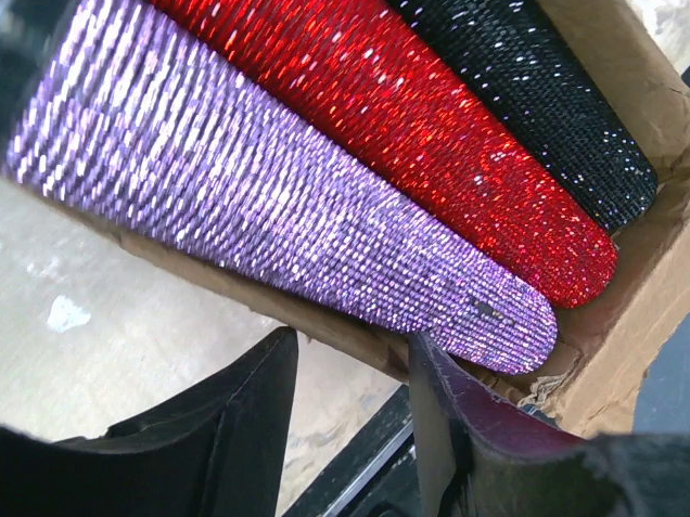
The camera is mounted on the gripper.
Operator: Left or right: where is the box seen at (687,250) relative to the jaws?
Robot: right
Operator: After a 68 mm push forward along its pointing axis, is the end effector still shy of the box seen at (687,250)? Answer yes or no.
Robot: no
